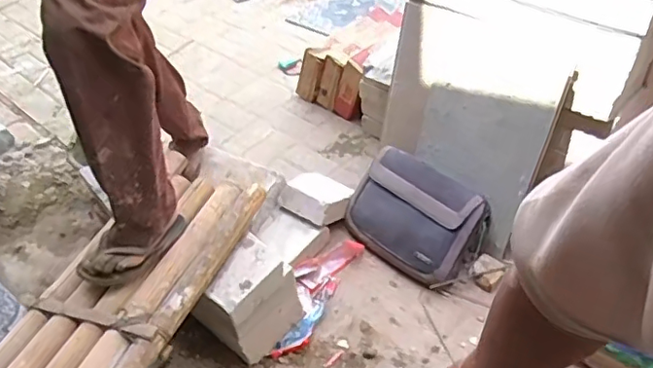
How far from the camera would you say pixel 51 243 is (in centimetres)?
178.6

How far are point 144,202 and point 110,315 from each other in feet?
0.764

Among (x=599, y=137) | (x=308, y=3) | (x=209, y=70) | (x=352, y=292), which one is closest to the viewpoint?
(x=599, y=137)

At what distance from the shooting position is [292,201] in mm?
1669

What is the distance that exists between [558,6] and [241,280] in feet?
3.026

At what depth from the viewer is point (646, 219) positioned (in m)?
0.218

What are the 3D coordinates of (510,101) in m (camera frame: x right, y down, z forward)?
(0.457, -0.204, 1.436)

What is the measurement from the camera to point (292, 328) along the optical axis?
1.504m

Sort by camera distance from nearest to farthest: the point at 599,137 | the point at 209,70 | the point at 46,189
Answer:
the point at 599,137, the point at 46,189, the point at 209,70

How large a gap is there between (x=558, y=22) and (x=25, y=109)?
1.959 metres

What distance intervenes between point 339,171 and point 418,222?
17.34 inches

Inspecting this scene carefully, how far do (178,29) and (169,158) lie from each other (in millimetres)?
1244

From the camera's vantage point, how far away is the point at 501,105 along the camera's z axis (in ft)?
4.792

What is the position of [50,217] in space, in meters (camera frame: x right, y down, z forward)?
(-0.877, 0.106, 1.836)

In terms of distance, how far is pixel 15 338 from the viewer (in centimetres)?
112.8

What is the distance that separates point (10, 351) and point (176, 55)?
158.4cm

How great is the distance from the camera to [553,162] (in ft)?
4.994

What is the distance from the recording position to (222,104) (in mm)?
2158

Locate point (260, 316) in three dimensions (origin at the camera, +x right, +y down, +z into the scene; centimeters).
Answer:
(-15.7, 31.7, 138.1)

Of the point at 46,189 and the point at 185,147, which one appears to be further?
the point at 46,189

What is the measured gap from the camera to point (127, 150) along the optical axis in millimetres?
1051

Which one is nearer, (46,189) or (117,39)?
(117,39)
